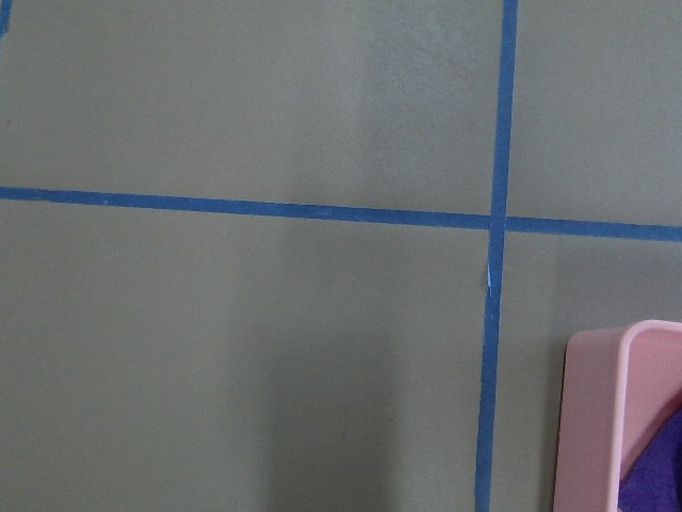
### At which pixel can you see a purple cloth, and how far away, in cm?
(655, 483), 30cm

### Where in the image do you see the pink tray, and how far from the camera (in cm)?
(597, 428), 25cm

